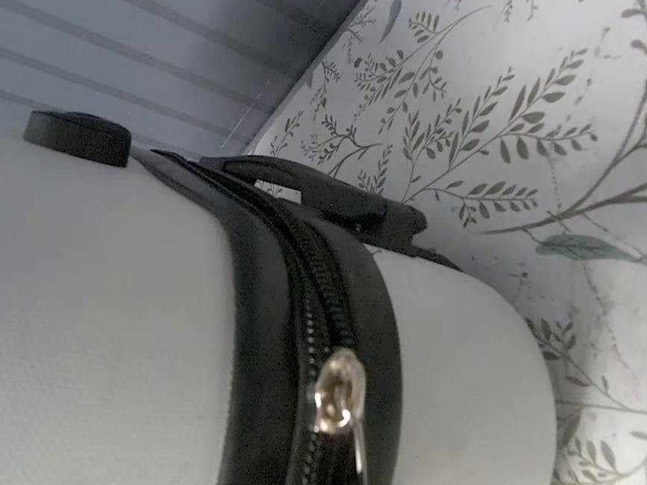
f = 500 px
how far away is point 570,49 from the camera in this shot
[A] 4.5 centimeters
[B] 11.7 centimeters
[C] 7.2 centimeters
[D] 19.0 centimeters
[D] 19.0 centimeters

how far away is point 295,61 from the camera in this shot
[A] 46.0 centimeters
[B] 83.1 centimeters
[A] 46.0 centimeters

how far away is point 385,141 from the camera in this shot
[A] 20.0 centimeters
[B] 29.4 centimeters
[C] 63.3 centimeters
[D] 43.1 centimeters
[B] 29.4 centimeters

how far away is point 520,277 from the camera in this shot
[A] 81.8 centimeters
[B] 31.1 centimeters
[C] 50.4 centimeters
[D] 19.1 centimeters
[D] 19.1 centimeters

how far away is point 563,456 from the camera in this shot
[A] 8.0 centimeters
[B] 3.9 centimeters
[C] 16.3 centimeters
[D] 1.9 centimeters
[C] 16.3 centimeters

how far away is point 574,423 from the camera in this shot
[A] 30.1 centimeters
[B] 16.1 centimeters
[B] 16.1 centimeters

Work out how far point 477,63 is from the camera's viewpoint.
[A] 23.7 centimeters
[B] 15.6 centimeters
[A] 23.7 centimeters

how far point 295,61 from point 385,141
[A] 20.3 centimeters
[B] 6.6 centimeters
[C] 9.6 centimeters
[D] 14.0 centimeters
[A] 20.3 centimeters

